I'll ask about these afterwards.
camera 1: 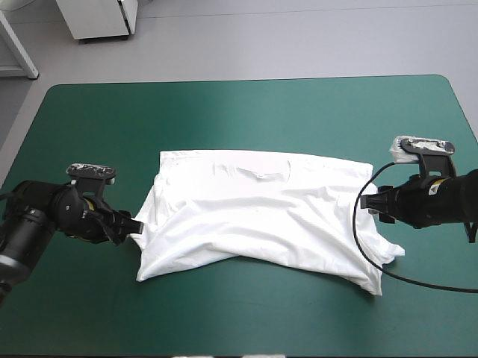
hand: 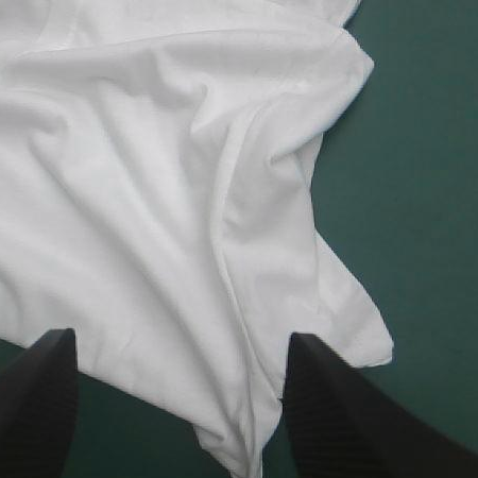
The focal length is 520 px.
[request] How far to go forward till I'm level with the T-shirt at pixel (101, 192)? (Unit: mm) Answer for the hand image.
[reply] 212 mm
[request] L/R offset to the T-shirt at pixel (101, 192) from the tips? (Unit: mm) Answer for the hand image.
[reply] 48 mm to the left
